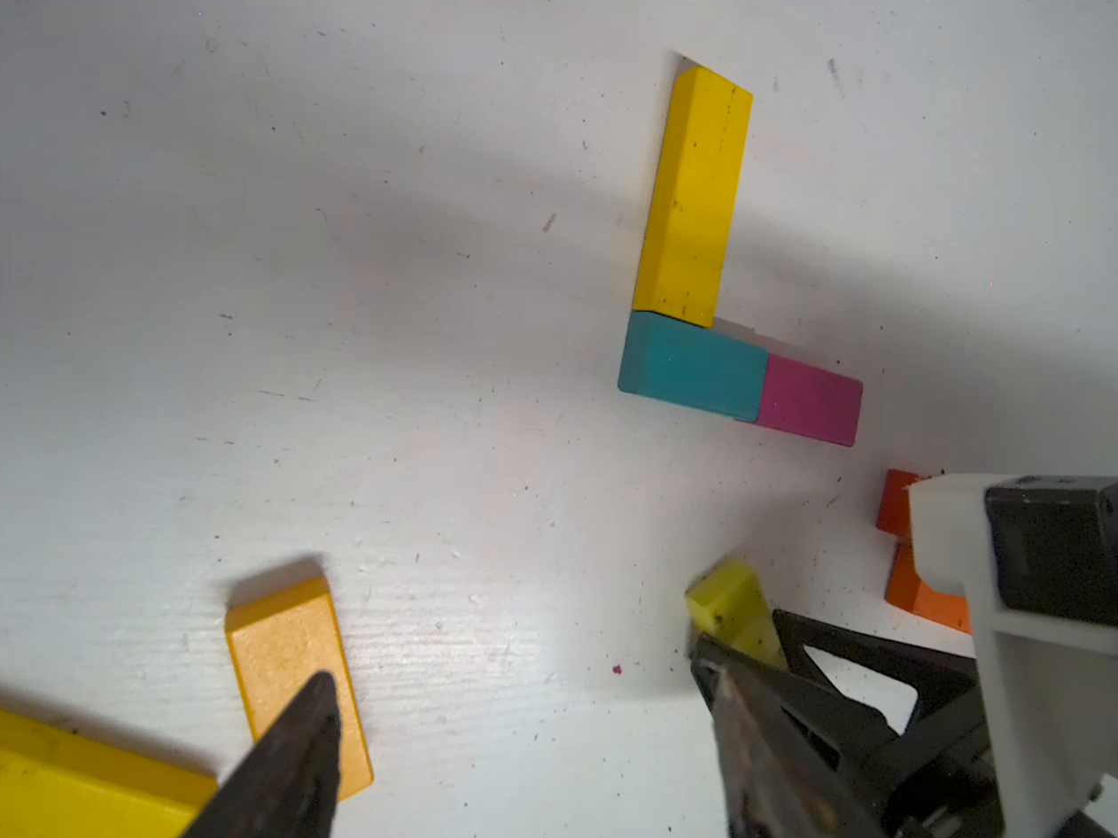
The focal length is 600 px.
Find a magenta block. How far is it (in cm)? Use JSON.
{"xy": [809, 399], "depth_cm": 25.2}
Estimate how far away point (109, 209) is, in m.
0.16
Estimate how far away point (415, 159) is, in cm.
19.7
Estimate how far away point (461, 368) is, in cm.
20.5
